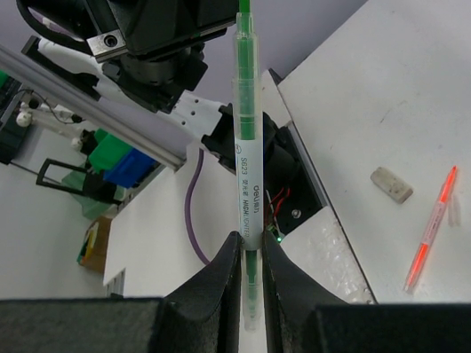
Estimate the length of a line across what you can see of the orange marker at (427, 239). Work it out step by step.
Real size ~ 14.2 cm
Edge pixels: (408, 290), (456, 166)
Size in the image = sqrt((456 - 408)**2 + (290 - 166)**2) = 133 px
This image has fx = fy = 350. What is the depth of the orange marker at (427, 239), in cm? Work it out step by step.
Distance = focal length * real size / size in the image = 350 * 14.2 / 133 = 37.4 cm
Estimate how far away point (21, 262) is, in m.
2.256
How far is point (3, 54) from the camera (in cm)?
59.4
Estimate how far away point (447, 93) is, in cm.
42.1
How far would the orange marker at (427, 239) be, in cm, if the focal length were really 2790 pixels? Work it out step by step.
Distance = focal length * real size / size in the image = 2790 * 14.2 / 133 = 297.9 cm
